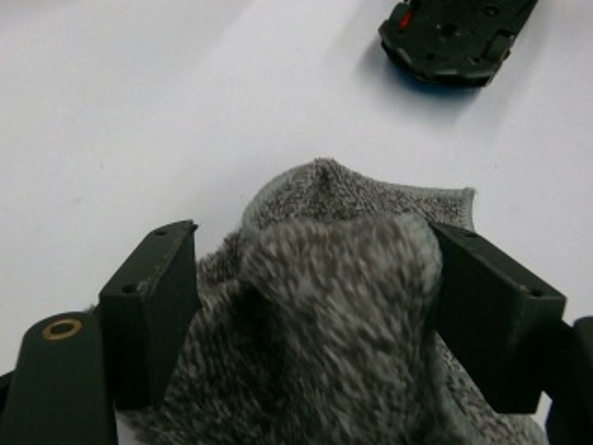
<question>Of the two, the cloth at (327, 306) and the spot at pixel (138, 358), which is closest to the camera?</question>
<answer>the spot at pixel (138, 358)</answer>
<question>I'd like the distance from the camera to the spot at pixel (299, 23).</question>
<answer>approximately 26.4 centimetres</answer>
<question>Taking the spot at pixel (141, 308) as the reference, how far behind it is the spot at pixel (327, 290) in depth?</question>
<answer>approximately 2.5 centimetres</answer>
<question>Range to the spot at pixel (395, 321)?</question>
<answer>approximately 9.0 centimetres</answer>
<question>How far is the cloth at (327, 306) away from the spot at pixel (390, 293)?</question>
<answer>approximately 1.4 centimetres</answer>
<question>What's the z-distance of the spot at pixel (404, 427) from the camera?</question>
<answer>approximately 8.9 centimetres</answer>
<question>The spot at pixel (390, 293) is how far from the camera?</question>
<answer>approximately 9.0 centimetres</answer>
